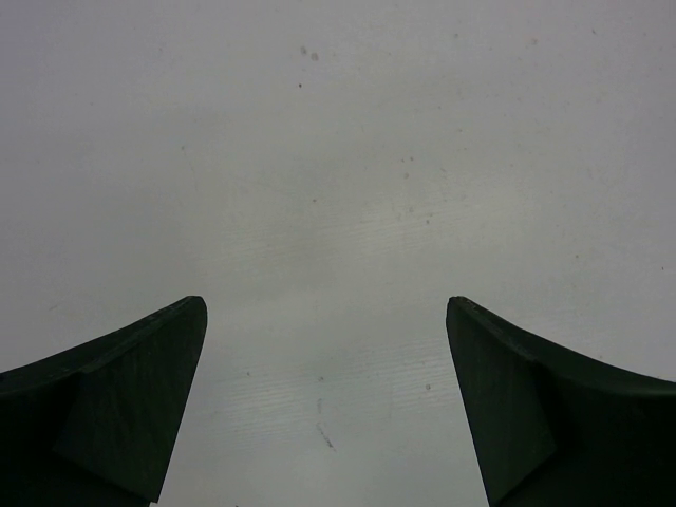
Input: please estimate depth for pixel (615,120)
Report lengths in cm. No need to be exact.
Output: Its depth is about 38 cm.
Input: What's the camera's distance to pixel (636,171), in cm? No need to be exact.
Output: Roughly 38 cm from the viewpoint.
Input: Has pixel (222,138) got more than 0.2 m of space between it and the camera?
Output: yes
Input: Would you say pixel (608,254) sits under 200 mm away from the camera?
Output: no
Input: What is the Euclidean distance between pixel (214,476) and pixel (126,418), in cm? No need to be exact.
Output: The distance is about 29 cm.
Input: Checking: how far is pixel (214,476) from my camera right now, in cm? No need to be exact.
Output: The depth is 34 cm.
